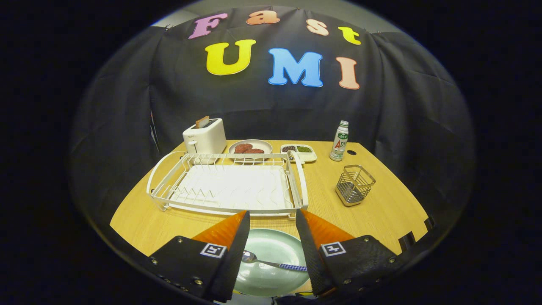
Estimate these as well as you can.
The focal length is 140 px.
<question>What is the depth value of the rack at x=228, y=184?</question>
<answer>40.6 cm from the camera.</answer>
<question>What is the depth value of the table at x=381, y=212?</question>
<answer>28.1 cm from the camera.</answer>
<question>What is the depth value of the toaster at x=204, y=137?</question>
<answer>43.7 cm from the camera.</answer>
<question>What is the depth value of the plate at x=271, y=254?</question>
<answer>20.9 cm from the camera.</answer>
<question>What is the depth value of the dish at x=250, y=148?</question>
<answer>62.4 cm from the camera.</answer>
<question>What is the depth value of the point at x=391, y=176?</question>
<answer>43.3 cm from the camera.</answer>
